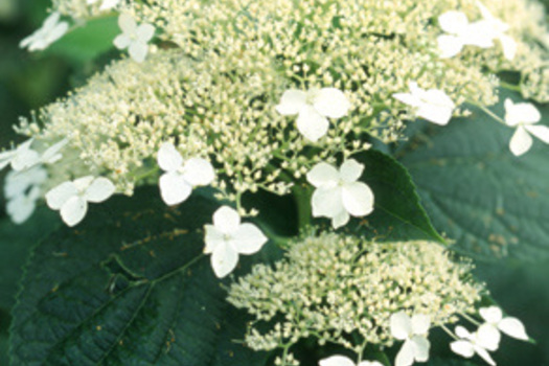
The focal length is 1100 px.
Q1. Jaw opening for the green stem @ [302, 205] in cm?
A1. 0.5

Q2. Whats the length of the white sterile floret @ [314, 109]
Answer in cm.
A2. 2.7

Q3. How wide does the flower petal @ [330, 103] measure in cm?
A3. 1.3

Q4. i need the depth for the green stem @ [302, 205]
Answer in cm.
A4. 45.1

